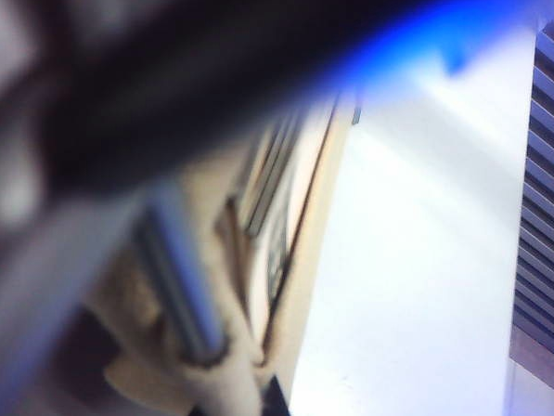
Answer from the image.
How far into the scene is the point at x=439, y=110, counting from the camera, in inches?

~11.7 in

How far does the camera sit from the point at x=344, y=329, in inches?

~7.4 in

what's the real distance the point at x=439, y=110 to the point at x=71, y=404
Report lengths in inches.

~10.9 in

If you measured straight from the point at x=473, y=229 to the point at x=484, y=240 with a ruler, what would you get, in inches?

~0.4 in

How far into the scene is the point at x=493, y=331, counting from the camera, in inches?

~8.8 in

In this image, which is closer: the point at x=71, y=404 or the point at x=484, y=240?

The point at x=71, y=404

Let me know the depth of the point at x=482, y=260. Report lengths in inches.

~9.7 in

